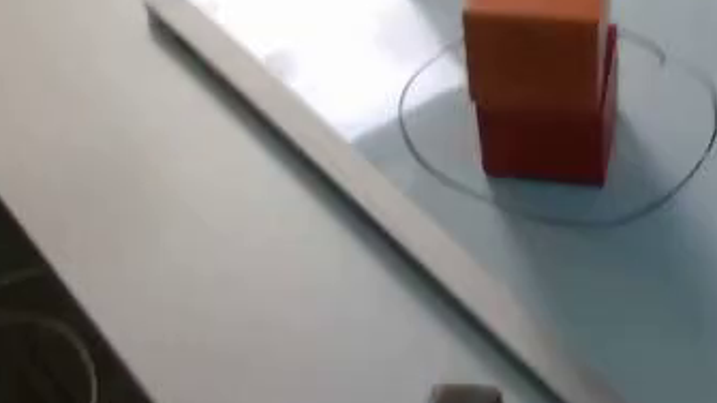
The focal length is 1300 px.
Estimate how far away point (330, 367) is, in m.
0.48
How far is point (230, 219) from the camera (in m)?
0.53
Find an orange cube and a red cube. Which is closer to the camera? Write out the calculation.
Orange cube: at (538, 16), depth ≈ 45.4 cm
Red cube: at (548, 140), depth ≈ 50.4 cm
Depths: 45.4 < 50.4
Closer to the camera: orange cube
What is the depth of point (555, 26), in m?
0.46
